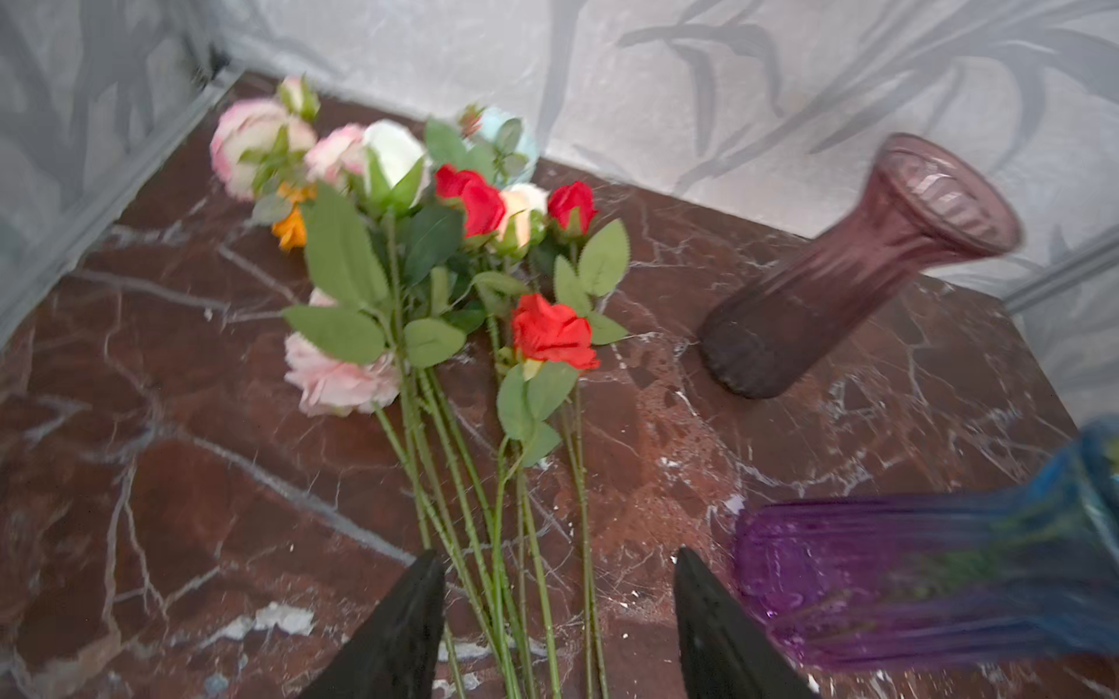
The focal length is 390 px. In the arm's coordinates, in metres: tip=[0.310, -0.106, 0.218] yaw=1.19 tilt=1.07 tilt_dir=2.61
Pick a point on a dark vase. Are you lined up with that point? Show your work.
Dark vase: at (930, 216)
Where the gripper would land, going straight down: (470, 605)
Gap right in the image ≈ 0.224 m
Gap up in the image ≈ 0.174 m
Image right, in the arm's axes = (cos(yaw), sin(yaw)) = (cos(1.19), sin(1.19)) = (0.372, 0.928)
Image up, in the arm's axes = (-sin(yaw), cos(yaw)) = (-0.928, 0.372)
Move = gap right × image right + gap up × image up = 0.224 × (0.372, 0.928) + 0.174 × (-0.928, 0.372) = (-0.078, 0.273) m
Target = tip + move = (0.310, -0.106) + (-0.078, 0.273) = (0.232, 0.167) m
Length of the move = √((-0.078)² + 0.273²) = 0.284 m
Lined up (within 0.02 m)? 0.284 ≥ 0.02, so no
